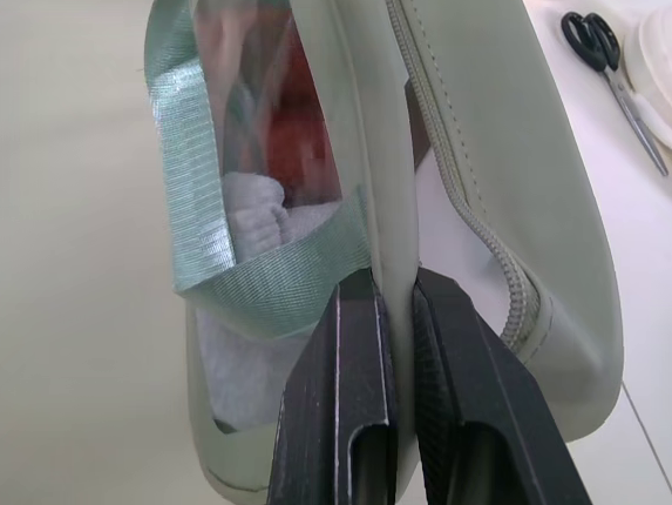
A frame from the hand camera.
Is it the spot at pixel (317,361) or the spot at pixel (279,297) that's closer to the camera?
the spot at pixel (317,361)

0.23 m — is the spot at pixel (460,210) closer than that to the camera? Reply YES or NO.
YES

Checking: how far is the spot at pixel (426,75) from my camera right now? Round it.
0.11 m

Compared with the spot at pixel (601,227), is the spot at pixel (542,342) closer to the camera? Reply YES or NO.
YES

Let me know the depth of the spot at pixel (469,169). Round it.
0.11 m

